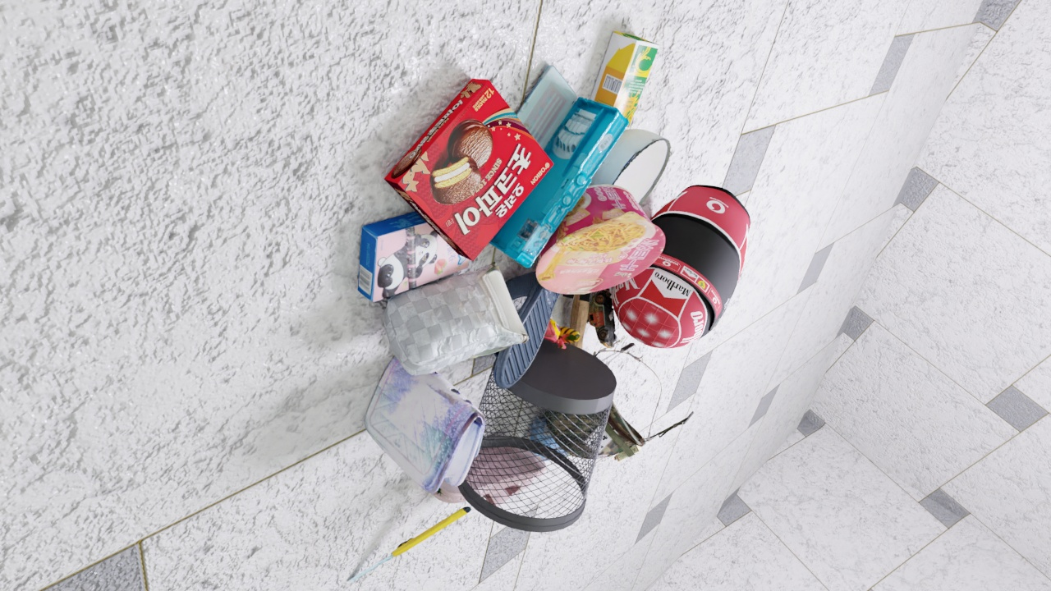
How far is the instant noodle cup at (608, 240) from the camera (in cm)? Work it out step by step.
Opposite edges: (628, 191), (552, 292)
Actual size: about 17.0 cm
Apparent size = sqrt((628 - 552)^2 + (292 - 191)^2) = 126 px
Focal length: about 750 px
Distance from the camera = focal length * actual size / apparent size = 750 * 17.0 / 126 = 101.2 cm
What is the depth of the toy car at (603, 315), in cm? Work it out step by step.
Opposite edges: (599, 291), (606, 347)
Actual size: about 9.8 cm
Apparent size = sqrt((606 - 599)^2 + (347 - 291)^2) = 56 px
Distance from the camera = focal length * actual size / apparent size = 750 * 9.8 / 56 = 131.3 cm
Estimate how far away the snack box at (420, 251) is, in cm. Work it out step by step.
Opposite edges: (365, 297), (469, 259)
Actual size: about 13.1 cm
Apparent size = sqrt((469 - 365)^2 + (297 - 259)^2) = 111 px
Distance from the camera = focal length * actual size / apparent size = 750 * 13.1 / 111 = 88.5 cm
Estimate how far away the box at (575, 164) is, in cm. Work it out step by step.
Opposite edges: (589, 98), (494, 246)
Actual size: about 22.0 cm
Apparent size = sqrt((589 - 494)^2 + (246 - 98)^2) = 176 px
Distance from the camera = focal length * actual size / apparent size = 750 * 22.0 / 176 = 93.8 cm
